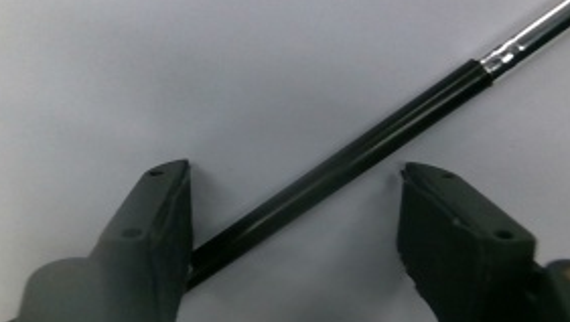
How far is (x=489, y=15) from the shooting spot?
10.4 centimetres

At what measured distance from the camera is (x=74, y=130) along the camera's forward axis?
3.98 inches

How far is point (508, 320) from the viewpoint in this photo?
2.68 inches

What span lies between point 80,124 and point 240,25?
0.145 ft

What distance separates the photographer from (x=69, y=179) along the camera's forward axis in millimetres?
103

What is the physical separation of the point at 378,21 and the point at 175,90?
4.9 centimetres

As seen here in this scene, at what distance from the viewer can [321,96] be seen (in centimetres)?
10.4

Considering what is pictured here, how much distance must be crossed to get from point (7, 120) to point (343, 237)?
3.36 inches

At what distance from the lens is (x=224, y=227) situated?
0.107 m

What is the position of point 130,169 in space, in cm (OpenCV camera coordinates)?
(-3.7, 0.2, 10.3)

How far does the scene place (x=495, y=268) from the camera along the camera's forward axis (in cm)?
6.5

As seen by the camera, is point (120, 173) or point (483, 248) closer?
point (483, 248)

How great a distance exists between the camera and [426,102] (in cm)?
10.3

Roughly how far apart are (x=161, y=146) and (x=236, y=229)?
0.027 meters

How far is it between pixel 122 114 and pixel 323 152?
0.048 meters

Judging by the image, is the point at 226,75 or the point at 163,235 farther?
the point at 226,75

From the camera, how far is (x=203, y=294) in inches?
4.28

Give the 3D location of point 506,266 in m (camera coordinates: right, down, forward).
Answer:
(0.032, 0.015, 0.066)

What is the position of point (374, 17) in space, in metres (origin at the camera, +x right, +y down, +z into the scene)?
(0.020, -0.033, 0.102)

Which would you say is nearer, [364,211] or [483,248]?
[483,248]

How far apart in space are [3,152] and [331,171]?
78 mm
